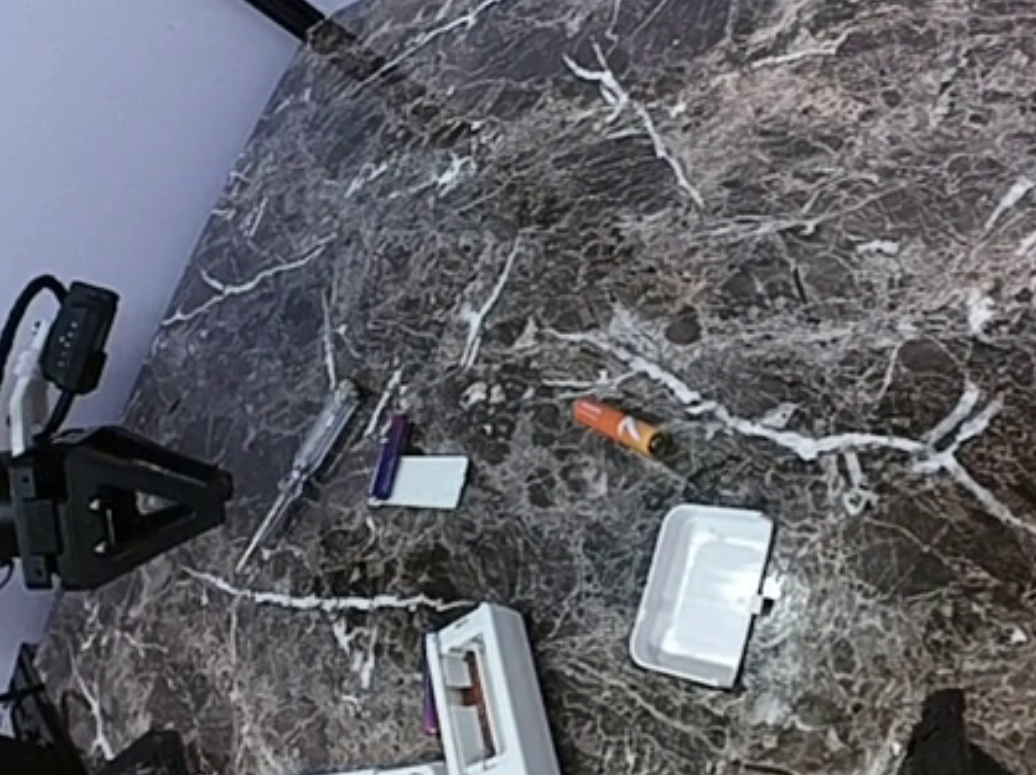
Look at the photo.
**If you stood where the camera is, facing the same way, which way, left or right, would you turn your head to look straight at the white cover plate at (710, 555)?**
right

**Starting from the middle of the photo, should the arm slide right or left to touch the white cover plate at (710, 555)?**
right

